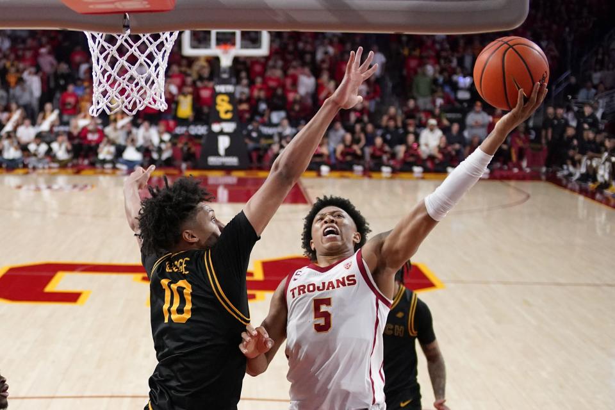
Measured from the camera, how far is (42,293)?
7348 mm

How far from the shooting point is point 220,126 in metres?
16.3

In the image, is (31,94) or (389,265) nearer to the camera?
(389,265)

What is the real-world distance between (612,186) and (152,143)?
9.67 metres

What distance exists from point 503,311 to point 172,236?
4.80 metres

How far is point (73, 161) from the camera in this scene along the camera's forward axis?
16984 millimetres

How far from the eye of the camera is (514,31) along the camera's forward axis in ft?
64.2

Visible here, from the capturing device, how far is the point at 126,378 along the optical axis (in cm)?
542

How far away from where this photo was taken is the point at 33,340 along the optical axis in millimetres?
6105

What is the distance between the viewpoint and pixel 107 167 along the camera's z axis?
1638 centimetres

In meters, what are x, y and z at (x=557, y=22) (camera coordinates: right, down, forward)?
(6.95, -5.06, 20.75)

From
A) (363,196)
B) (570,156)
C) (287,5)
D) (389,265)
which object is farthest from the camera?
(570,156)

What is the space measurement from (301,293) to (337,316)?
0.20 m

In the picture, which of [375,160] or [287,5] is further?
[375,160]

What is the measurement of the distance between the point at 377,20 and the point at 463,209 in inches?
363

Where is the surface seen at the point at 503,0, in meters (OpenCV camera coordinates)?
(0.95, -0.99, 3.64)

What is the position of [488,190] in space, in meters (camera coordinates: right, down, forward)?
(3.52, -0.28, 14.52)

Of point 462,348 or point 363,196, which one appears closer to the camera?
point 462,348

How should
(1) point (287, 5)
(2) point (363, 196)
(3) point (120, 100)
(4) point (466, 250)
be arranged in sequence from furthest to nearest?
(2) point (363, 196) → (4) point (466, 250) → (3) point (120, 100) → (1) point (287, 5)

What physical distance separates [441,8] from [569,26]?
728 inches

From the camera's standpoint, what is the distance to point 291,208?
477 inches

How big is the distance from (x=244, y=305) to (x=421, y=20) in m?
1.70

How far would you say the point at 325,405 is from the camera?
3.02 m
